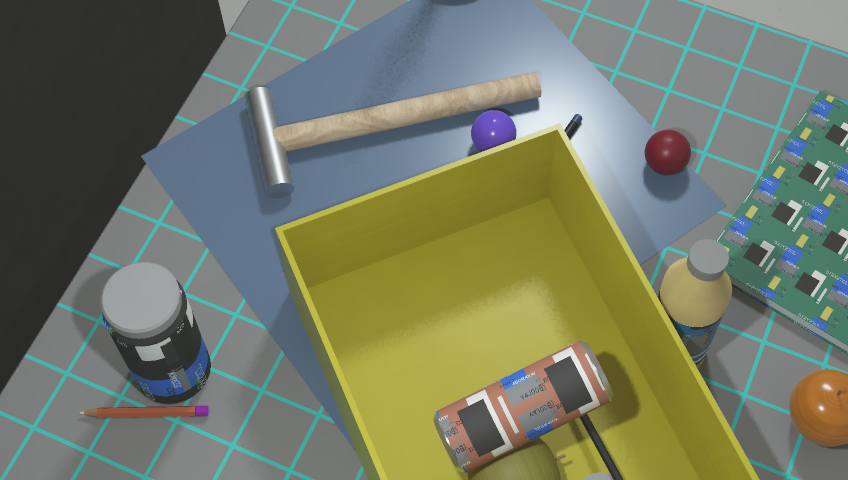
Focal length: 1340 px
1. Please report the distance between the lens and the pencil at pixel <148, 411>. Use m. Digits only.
1.15
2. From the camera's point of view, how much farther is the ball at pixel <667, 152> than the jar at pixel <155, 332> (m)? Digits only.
0.19
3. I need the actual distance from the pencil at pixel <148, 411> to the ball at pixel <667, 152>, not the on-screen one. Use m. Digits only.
0.52
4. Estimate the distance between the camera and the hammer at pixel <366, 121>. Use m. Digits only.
1.27
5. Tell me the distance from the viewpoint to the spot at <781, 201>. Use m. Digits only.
1.23
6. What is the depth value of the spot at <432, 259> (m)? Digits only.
1.22
